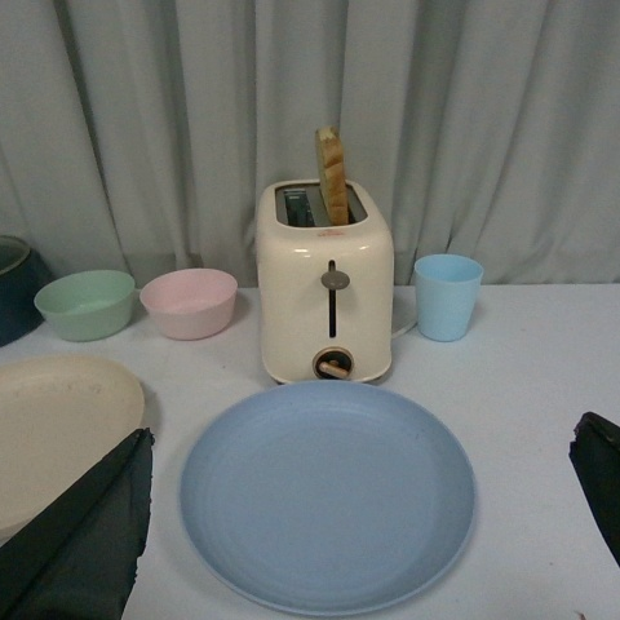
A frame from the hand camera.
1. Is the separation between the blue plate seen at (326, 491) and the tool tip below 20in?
Yep
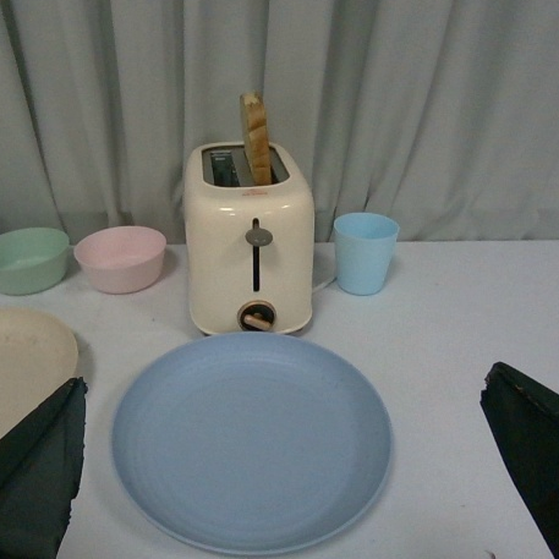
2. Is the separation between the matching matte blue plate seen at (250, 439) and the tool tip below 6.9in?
Nope
